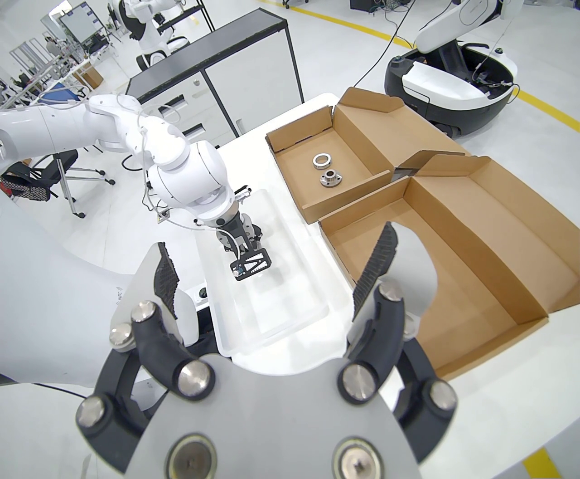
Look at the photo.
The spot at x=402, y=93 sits 1.36 meters from the camera.
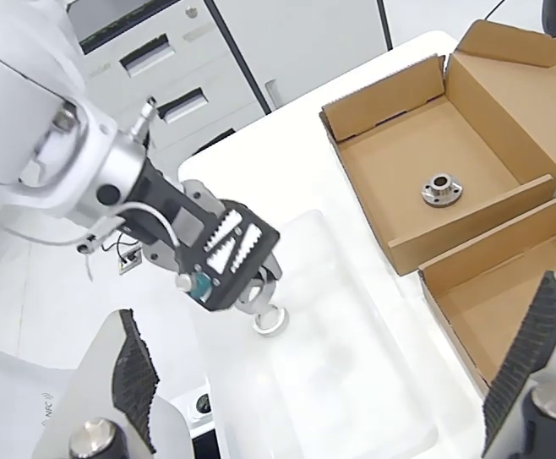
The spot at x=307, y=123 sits 0.80 meters from the camera.
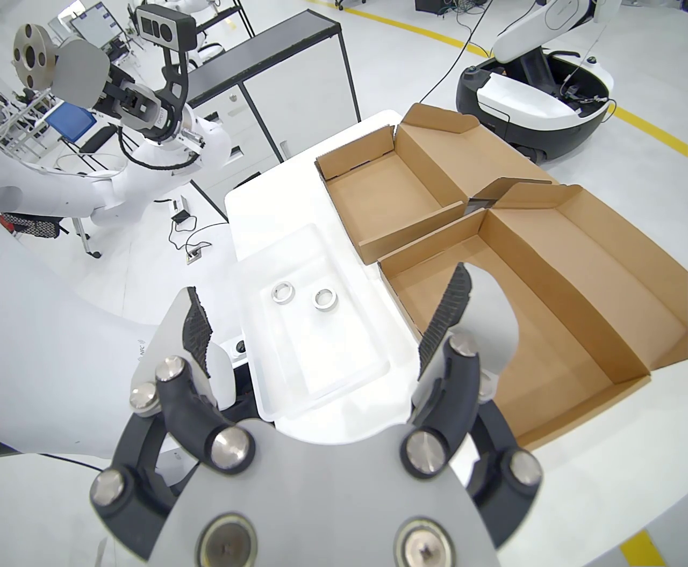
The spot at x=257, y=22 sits 3.45 meters from the camera.
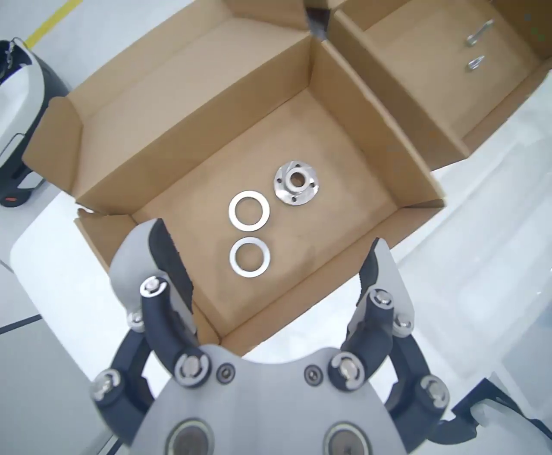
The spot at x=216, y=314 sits 0.26 meters from the camera.
